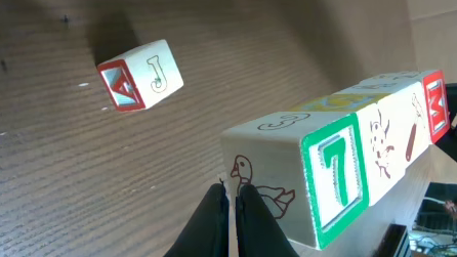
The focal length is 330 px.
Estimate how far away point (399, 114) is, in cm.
12.1
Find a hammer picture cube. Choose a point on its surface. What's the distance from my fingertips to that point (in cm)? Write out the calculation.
Where the fingertips would meet: at (230, 201), depth ≈ 9.5 cm
Hammer picture cube: at (141, 77), depth ≈ 17.5 cm
Ahead = object depth - fingertip depth = 17.5 - 9.5 = 8.0 cm
Right of the fingertips ≈ -4.7 cm
Down from the fingertips ≈ -3.7 cm
Distance = √(ahead² + right² + down²) = √(8.0² + (-4.7)² + (-3.7)²) = 10.0 cm
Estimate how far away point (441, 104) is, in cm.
15.2
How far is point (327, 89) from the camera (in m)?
0.42
